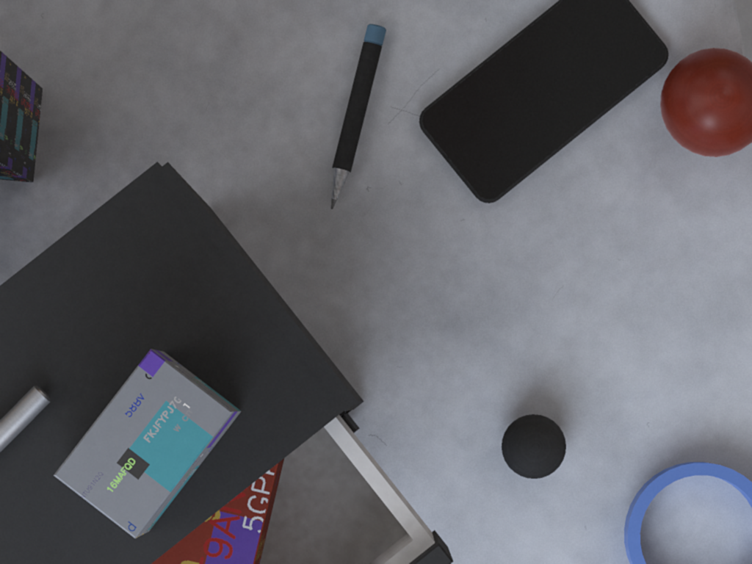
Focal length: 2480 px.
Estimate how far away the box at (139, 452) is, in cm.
118.7
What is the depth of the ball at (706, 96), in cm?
150.7
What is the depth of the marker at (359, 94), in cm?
154.0
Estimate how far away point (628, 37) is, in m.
1.552
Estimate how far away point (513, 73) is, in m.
1.552
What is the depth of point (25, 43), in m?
1.563
